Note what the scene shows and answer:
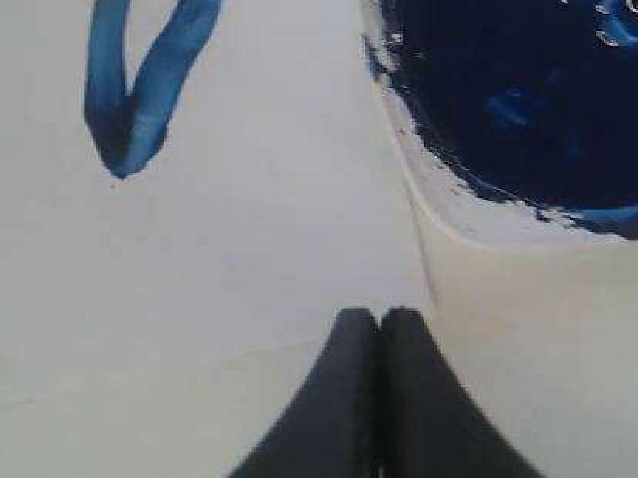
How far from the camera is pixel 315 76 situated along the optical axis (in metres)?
0.383

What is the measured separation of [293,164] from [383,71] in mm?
63

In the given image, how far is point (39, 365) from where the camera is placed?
1.100 ft

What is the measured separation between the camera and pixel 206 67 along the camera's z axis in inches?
15.01

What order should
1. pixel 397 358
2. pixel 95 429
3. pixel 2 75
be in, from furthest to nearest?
pixel 2 75 > pixel 95 429 > pixel 397 358

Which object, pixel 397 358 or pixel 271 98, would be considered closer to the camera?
pixel 397 358

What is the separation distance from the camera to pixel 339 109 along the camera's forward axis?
1.240ft

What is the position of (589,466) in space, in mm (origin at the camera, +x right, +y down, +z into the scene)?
(116, 97, 333)

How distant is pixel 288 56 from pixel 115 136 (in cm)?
9.4

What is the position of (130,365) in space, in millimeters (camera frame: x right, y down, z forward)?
(-79, 53, 337)

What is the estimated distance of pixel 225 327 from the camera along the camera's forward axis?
0.343 meters

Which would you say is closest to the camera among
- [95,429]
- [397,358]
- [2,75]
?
[397,358]

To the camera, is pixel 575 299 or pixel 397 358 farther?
pixel 575 299

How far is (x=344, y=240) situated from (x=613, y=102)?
6.23 inches

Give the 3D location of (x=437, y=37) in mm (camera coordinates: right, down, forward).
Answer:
(61, -104, 383)

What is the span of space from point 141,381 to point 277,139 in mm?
125

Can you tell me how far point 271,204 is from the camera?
361mm

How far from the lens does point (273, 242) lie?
0.356 m

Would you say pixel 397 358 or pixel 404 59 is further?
pixel 404 59

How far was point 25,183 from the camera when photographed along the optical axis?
35.8 cm

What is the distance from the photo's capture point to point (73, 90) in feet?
1.225

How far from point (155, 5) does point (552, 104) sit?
8.25 inches

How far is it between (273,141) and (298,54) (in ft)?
0.167
